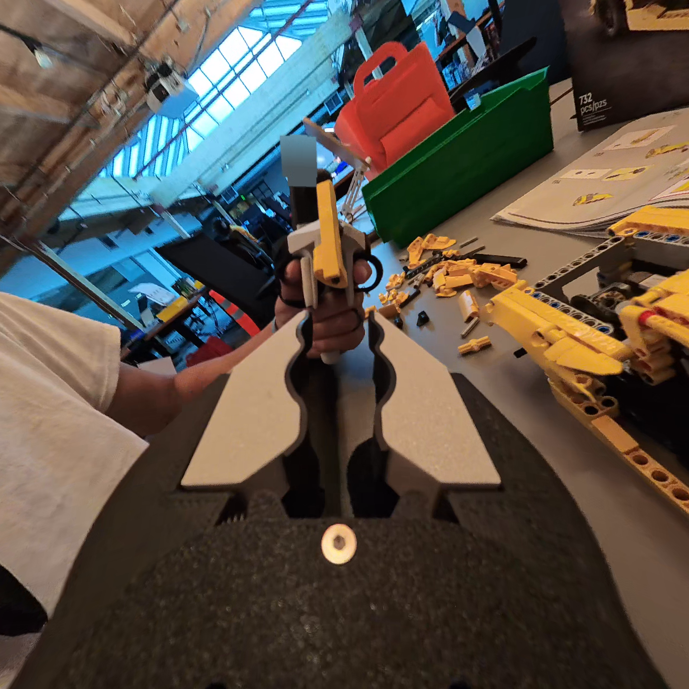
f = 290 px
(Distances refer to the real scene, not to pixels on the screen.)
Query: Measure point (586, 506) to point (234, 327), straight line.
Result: Approx. 178.8in
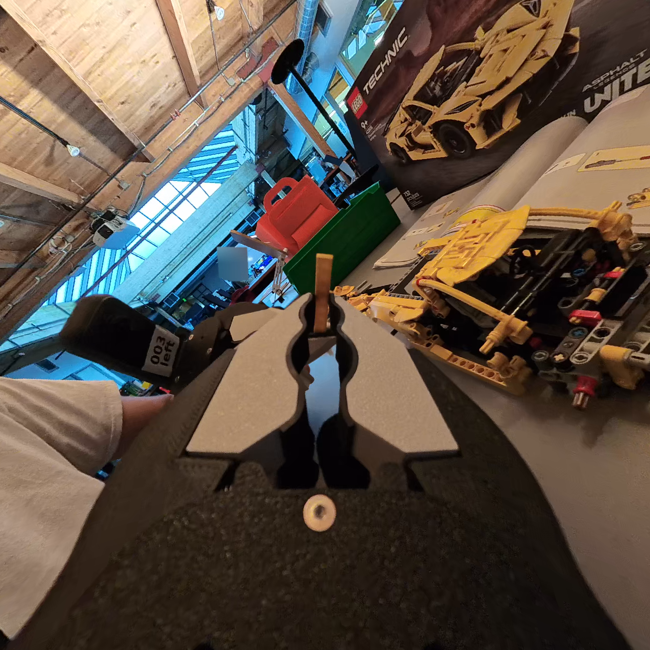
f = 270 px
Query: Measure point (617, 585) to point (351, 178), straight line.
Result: Approx. 162.1in
